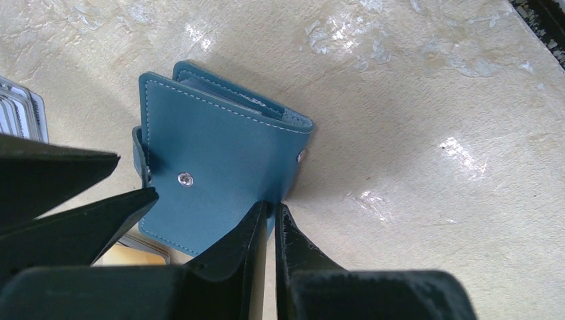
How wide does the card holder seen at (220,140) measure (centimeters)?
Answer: 8.0cm
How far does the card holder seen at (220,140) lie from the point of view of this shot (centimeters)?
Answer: 12.8cm
